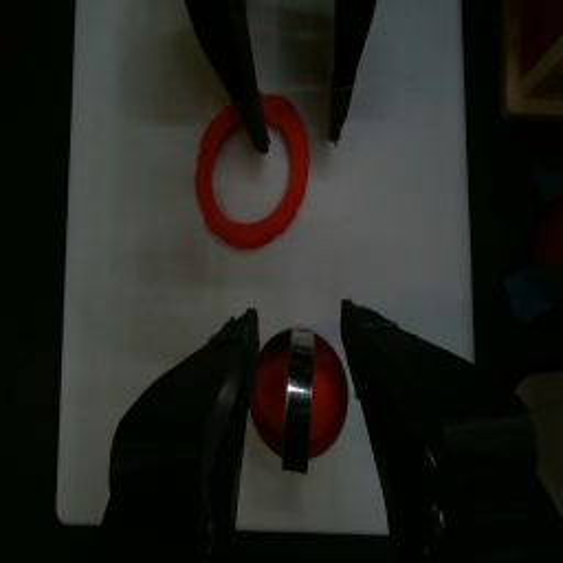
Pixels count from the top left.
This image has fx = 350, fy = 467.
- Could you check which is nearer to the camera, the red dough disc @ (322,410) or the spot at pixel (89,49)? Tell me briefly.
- The closer one is the red dough disc @ (322,410).
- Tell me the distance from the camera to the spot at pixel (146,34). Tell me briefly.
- Around 22.1 cm.
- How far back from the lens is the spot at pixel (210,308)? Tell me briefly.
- It's about 20.7 cm away.
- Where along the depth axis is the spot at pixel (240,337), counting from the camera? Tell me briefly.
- Maybe 11.4 cm.
